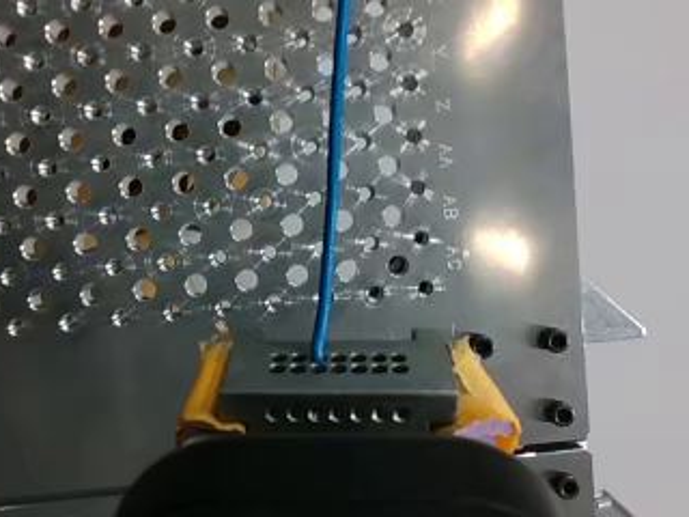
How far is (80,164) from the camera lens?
0.808ft

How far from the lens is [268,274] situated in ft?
0.830

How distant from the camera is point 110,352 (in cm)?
25.1

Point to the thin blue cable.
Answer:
(330, 162)

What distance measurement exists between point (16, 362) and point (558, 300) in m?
0.215

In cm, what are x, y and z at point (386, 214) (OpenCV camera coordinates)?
(1.6, -1.7, 25.4)

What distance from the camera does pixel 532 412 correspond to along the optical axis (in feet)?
0.864

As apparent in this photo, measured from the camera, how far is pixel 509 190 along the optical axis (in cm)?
25.8

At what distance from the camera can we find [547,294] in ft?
0.857

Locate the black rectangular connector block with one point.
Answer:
(341, 378)

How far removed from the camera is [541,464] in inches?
10.39

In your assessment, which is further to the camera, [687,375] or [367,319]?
[687,375]

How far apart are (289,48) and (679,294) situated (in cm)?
19.5

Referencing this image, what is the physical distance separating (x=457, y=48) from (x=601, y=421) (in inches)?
6.79

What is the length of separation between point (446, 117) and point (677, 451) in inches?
7.27

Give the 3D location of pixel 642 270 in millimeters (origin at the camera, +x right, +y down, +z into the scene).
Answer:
(128, 5, 283)

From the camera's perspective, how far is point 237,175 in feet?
0.821

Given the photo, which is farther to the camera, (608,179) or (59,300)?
(608,179)
